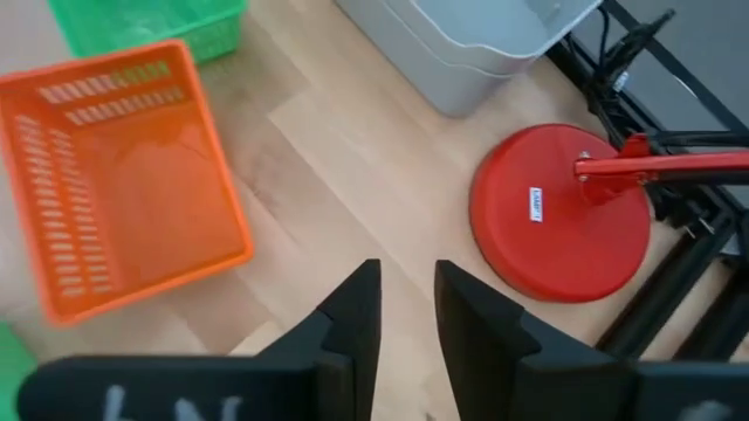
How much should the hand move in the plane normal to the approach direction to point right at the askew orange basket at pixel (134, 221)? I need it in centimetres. 18.5 cm left / 4.7 cm down
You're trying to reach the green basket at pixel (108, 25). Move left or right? Left
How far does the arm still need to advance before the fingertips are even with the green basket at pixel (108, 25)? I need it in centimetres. 24.2 cm
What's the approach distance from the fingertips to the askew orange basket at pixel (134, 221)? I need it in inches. 6.2 in
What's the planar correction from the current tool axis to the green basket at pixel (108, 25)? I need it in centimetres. 22.7 cm left / 9.1 cm up
